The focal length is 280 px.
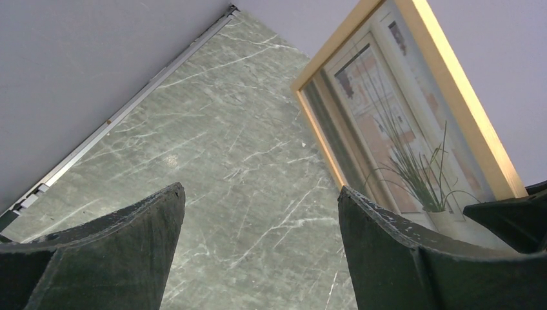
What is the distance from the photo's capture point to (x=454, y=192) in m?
0.36

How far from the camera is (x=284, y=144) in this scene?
62.9 centimetres

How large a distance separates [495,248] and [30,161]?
24.64 inches

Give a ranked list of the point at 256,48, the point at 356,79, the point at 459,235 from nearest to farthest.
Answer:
the point at 459,235
the point at 356,79
the point at 256,48

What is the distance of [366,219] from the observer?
0.337ft

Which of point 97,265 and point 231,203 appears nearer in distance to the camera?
point 97,265

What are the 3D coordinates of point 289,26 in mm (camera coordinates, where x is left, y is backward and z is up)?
(-46, -748, 352)

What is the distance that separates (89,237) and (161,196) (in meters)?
0.04

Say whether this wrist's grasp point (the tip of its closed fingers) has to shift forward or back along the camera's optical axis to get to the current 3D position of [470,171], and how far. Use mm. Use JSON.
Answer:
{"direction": "forward", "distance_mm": 181}

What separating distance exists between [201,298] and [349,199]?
40.4 cm

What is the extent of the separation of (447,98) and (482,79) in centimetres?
44.4

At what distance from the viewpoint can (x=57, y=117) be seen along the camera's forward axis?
0.39m

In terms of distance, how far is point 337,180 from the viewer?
59.1cm

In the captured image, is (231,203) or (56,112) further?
(231,203)

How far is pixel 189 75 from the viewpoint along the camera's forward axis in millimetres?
601

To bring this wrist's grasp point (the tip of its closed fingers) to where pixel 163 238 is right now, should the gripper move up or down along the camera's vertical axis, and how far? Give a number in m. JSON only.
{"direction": "down", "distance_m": 0.018}

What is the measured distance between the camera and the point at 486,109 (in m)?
0.69

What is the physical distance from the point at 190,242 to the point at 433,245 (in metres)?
0.45

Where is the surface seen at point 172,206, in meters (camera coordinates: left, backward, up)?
(0.046, -0.128, -0.023)

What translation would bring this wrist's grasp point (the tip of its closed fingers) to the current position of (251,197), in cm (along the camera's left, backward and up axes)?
(3.6, -39.6, -6.3)

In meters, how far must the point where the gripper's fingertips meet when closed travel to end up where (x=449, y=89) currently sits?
0.29

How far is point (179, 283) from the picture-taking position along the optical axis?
0.44 metres

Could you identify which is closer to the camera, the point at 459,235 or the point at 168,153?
the point at 459,235

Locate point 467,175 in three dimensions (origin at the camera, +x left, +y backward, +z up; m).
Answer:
(-0.237, -0.336, -0.023)

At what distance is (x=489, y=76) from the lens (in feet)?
2.08

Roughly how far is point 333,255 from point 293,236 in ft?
0.31

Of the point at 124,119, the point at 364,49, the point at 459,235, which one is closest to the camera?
the point at 459,235
